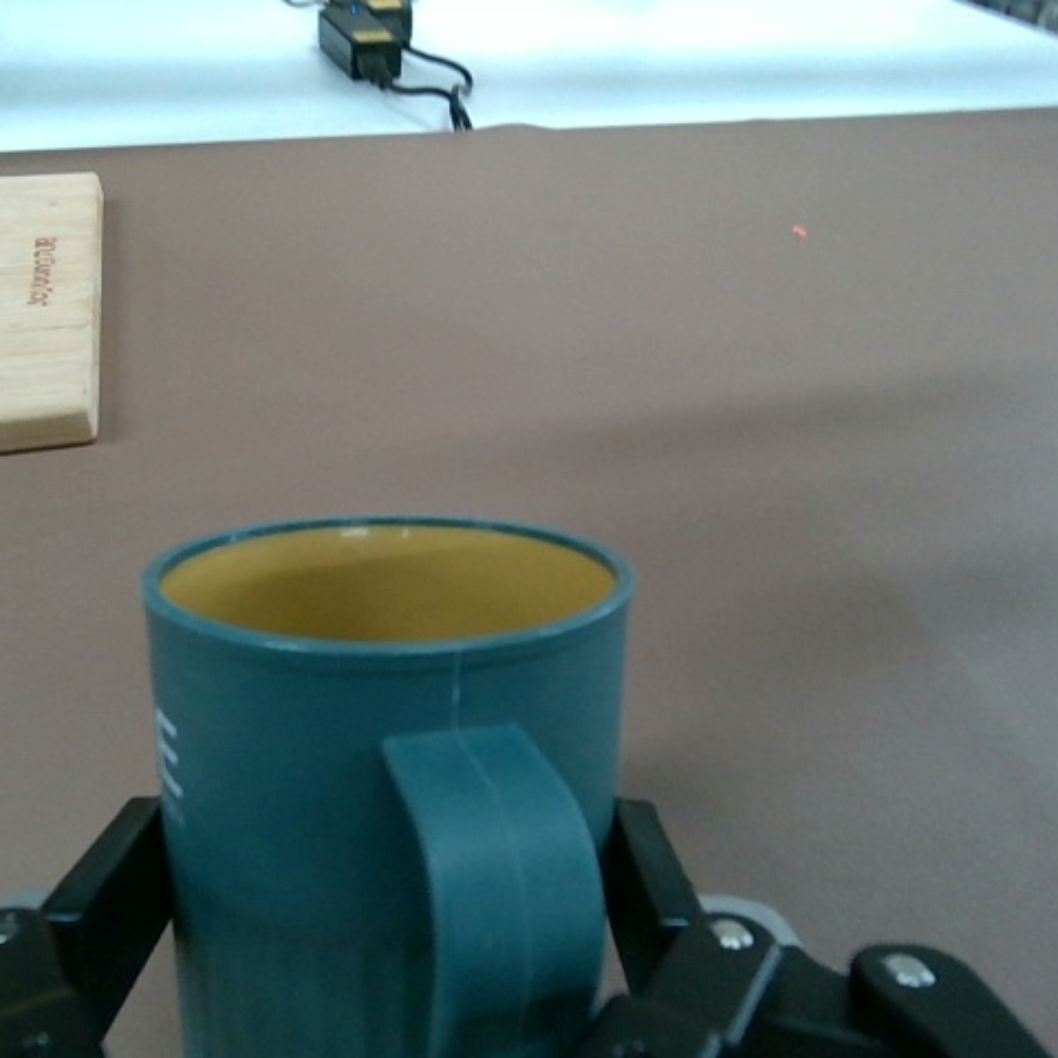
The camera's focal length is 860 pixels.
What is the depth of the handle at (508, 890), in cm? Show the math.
Real size ~ 2.0 cm
Edges: (430, 902), (598, 877)
Size in pixels = sqrt((598 - 430)**2 + (902 - 877)**2) = 170 px
Depth = focal length * real size / size in pixels = 860 * 2.0 / 170 = 10.1 cm
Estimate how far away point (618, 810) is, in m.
0.148
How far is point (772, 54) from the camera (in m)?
0.846
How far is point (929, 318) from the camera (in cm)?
46.1
